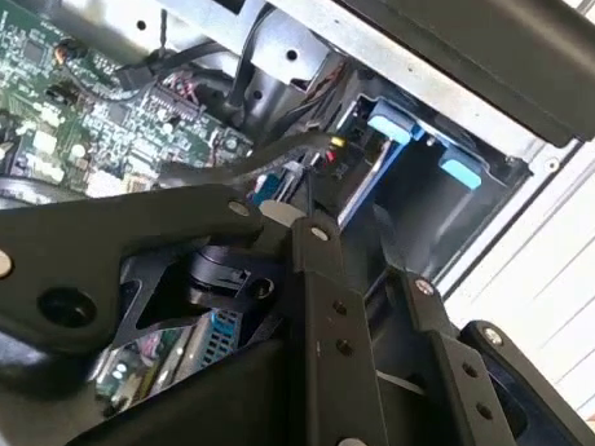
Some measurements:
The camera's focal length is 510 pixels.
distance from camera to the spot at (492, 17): 155mm
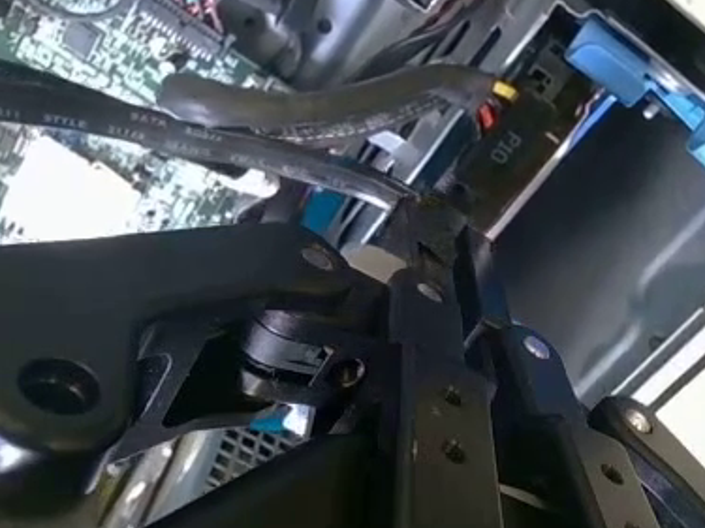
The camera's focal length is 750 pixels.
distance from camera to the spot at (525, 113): 142mm
